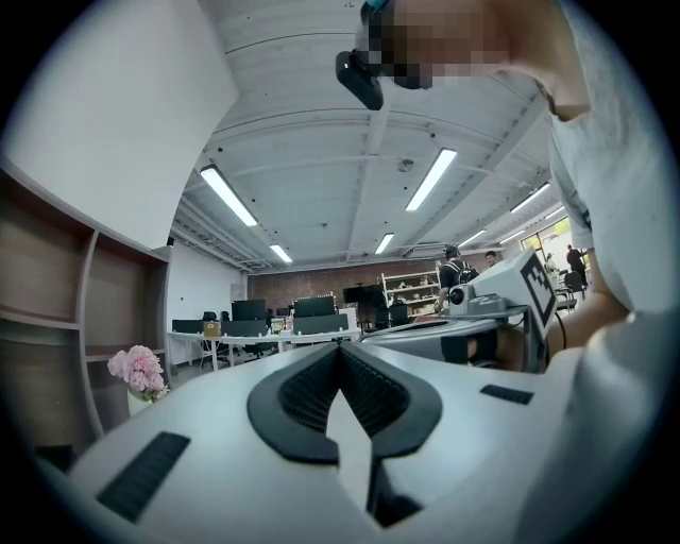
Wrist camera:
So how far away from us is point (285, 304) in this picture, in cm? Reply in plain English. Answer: The range from the camera to point (285, 304) is 451.4 centimetres.
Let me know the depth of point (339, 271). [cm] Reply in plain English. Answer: Along the camera's viewing axis, point (339, 271) is 480.5 centimetres out.
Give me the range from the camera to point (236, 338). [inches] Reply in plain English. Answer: The depth of point (236, 338) is 83.3 inches.
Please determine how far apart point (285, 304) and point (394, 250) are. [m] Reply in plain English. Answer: Point (285, 304) and point (394, 250) are 3.670 metres apart.
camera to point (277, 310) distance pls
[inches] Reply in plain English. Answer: Point (277, 310) has a depth from the camera of 175.8 inches.
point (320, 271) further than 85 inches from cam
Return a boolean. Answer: True
